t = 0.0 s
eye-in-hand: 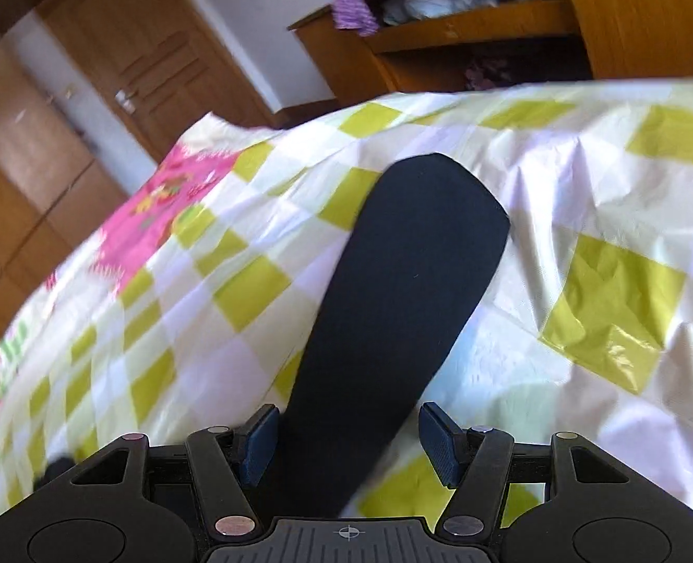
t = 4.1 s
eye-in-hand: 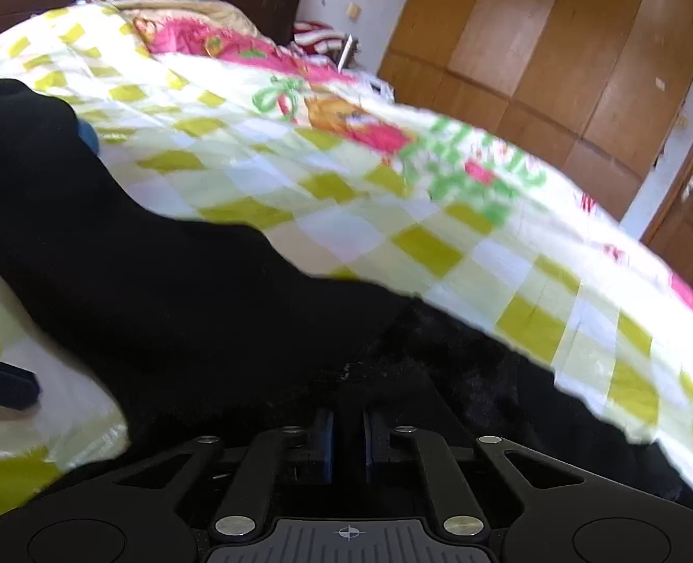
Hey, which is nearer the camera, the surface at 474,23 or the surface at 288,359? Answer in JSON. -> {"value": "surface at 288,359"}
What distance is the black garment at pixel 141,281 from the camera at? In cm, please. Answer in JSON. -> {"value_cm": 18.0}
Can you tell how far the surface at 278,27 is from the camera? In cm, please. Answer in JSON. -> {"value_cm": 124.5}
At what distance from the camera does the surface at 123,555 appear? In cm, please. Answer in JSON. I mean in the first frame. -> {"value_cm": 4.0}
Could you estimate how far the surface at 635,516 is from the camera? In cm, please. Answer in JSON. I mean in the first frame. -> {"value_cm": 4.5}
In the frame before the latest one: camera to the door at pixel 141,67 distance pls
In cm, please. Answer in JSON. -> {"value_cm": 203.3}
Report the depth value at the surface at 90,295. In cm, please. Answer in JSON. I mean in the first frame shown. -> {"value_cm": 46.3}
